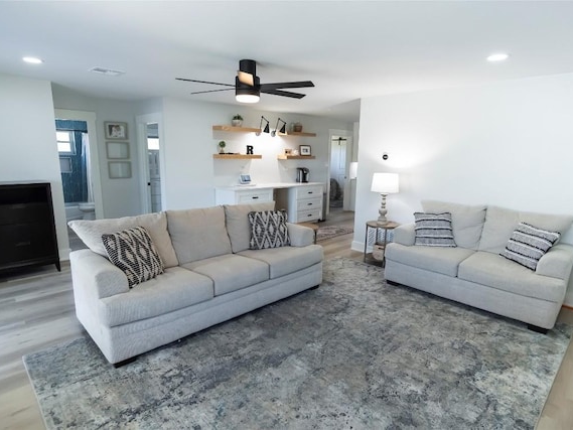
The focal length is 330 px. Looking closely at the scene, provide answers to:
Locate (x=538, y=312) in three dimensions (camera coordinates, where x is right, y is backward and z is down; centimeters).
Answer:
(213, -283, 83)

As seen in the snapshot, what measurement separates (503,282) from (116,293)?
3.20 meters

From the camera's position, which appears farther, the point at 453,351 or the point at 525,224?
the point at 525,224

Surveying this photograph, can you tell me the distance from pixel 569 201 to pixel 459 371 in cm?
229

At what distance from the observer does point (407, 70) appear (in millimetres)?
3330

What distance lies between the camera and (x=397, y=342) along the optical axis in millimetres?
2680

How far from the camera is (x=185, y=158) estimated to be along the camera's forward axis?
18.2 feet

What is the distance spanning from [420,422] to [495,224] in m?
2.53

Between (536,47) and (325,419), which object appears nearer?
(325,419)

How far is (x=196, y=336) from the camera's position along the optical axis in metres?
2.73

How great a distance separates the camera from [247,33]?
237 centimetres

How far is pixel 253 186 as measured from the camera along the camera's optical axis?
6.19 m

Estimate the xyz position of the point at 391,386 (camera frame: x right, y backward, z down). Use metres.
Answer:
(0.68, -2.17, 1.11)

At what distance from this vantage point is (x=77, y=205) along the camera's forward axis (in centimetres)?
700

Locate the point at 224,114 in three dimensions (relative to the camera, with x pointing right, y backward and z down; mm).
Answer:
(-1120, -6009, -1807)

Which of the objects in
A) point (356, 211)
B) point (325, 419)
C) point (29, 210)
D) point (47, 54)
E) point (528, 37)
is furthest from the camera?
point (356, 211)

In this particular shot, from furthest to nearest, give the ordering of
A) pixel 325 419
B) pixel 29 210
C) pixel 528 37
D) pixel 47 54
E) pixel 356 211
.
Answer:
pixel 356 211, pixel 29 210, pixel 47 54, pixel 528 37, pixel 325 419

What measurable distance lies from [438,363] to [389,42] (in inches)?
93.9

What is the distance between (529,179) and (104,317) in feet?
13.8

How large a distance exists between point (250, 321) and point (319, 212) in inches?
180

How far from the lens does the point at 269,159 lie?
23.0 ft

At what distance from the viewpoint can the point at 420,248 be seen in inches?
146

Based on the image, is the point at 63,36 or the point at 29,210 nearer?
the point at 63,36
